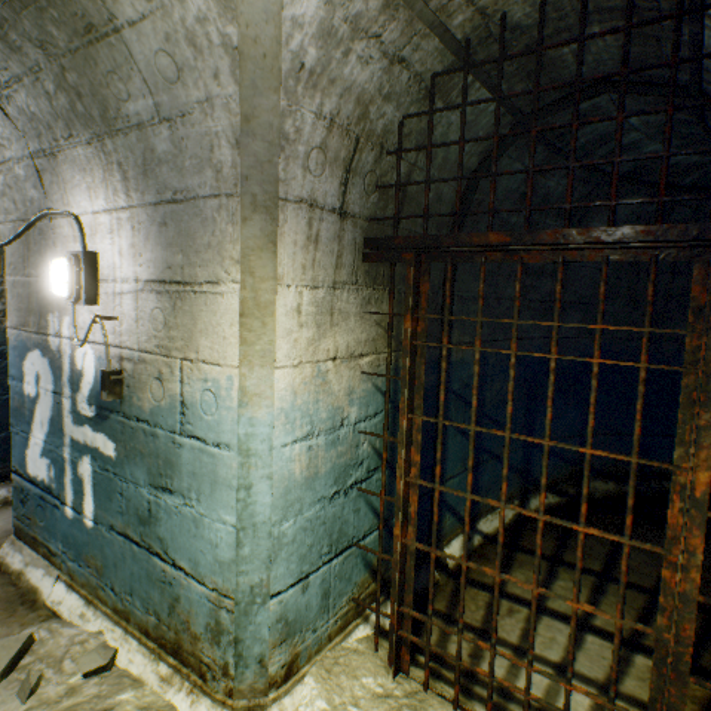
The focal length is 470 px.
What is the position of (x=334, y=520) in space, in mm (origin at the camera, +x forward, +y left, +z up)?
(2344, 98, -798)

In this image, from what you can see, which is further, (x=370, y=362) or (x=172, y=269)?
(x=370, y=362)

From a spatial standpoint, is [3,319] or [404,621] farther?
[3,319]

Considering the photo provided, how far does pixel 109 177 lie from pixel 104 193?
0.10 metres

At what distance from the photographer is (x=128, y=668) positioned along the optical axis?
7.86 ft

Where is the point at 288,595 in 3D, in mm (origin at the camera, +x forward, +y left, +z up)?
(2123, 289, -1049)

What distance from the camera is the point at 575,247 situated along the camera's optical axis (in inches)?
66.4

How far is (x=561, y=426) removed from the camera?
455 cm

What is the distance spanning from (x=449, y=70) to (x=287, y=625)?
2512 mm

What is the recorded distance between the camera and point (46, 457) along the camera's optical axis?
297 cm

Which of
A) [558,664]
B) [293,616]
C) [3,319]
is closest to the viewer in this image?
[293,616]

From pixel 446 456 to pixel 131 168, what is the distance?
8.40 ft

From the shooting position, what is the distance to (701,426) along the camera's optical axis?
1554 mm

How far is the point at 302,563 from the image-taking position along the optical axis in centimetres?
217

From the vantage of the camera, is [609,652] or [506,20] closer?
[506,20]

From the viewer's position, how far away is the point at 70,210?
2535 millimetres

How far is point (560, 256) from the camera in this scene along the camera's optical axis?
5.70 feet

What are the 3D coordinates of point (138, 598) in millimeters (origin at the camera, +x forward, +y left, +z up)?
(2455, 1084, -1217)

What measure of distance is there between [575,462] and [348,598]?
123 inches

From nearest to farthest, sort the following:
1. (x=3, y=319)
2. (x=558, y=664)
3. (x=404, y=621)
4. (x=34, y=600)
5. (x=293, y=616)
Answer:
(x=293, y=616) → (x=404, y=621) → (x=558, y=664) → (x=34, y=600) → (x=3, y=319)

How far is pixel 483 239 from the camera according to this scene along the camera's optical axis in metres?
1.93

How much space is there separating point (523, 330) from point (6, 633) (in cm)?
401

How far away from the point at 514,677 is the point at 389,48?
9.78 feet
